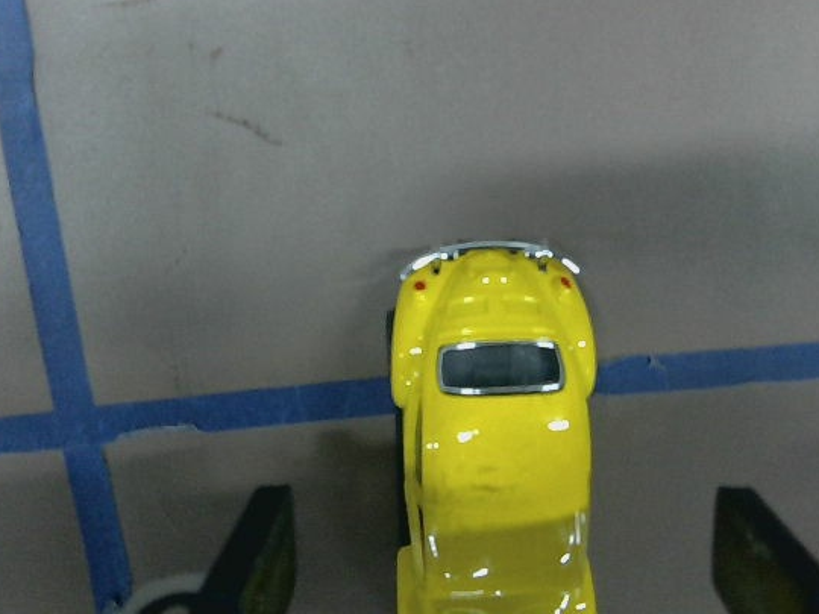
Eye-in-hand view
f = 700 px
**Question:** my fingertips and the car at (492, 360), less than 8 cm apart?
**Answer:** Yes

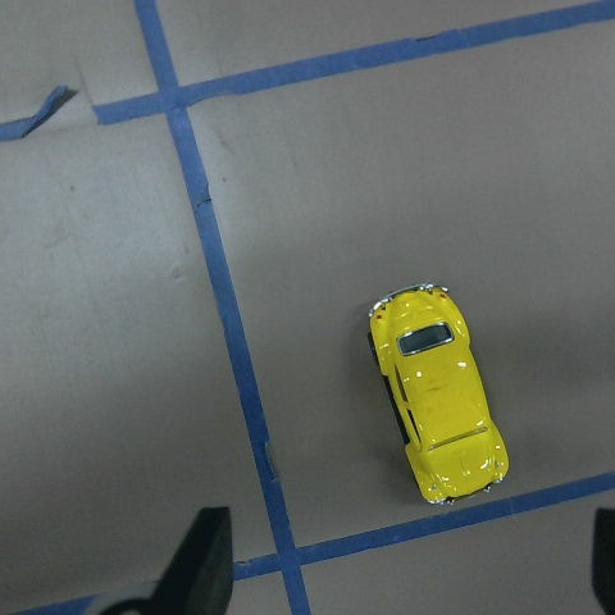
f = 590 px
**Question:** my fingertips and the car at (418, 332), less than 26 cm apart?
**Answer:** Yes

